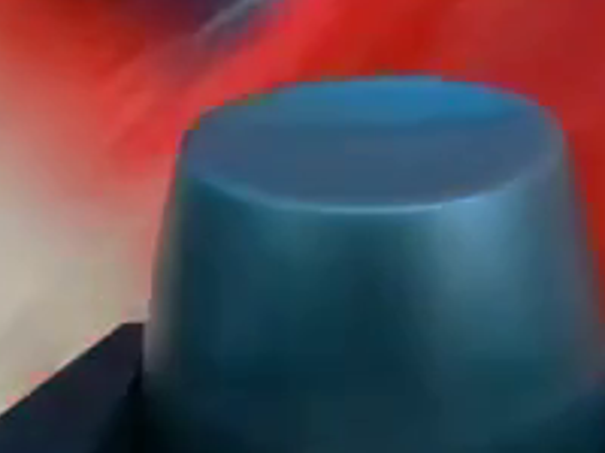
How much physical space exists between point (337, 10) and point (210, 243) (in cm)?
10.6

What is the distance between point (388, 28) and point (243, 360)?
0.16 metres

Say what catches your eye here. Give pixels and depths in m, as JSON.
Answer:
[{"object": "dark grey oval tube", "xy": [373, 366], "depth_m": 0.073}]

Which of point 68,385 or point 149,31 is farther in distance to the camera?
point 149,31

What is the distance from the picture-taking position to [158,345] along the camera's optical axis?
0.09 m

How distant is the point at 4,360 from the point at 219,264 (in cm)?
18.8

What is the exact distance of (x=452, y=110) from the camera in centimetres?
8.9

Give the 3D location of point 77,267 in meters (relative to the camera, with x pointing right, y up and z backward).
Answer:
(-0.056, -0.010, -0.244)

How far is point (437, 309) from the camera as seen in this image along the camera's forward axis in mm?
73

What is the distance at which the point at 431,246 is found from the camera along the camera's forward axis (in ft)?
0.24

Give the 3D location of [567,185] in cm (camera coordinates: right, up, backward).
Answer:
(2.2, 0.3, -8.2)

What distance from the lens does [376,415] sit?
73 mm

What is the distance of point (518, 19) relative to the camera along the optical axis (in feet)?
0.71

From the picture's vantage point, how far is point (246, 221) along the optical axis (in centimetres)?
7.5

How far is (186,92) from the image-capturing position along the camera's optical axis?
0.776ft

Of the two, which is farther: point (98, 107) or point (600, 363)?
point (98, 107)

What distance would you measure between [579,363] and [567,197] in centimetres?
1.4
